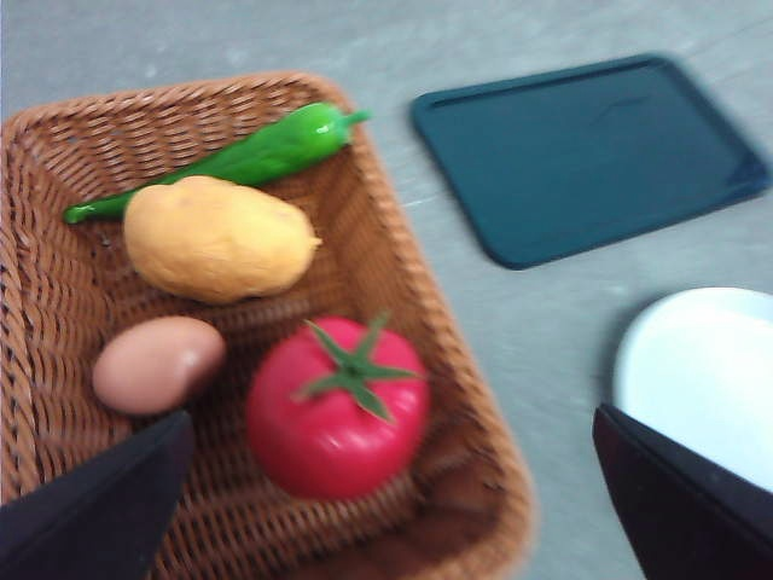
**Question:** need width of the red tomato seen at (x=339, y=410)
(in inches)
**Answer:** My estimate is 3.0 inches.

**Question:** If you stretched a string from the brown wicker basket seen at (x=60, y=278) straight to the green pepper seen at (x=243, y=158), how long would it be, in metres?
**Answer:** ~0.113 metres

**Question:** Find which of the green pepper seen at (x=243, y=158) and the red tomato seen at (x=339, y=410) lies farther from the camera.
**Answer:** My answer is the green pepper.

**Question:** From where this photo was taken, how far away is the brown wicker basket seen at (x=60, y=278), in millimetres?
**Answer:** That's 277 millimetres.

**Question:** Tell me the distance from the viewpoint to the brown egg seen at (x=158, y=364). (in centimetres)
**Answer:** About 25.4 centimetres from the camera.

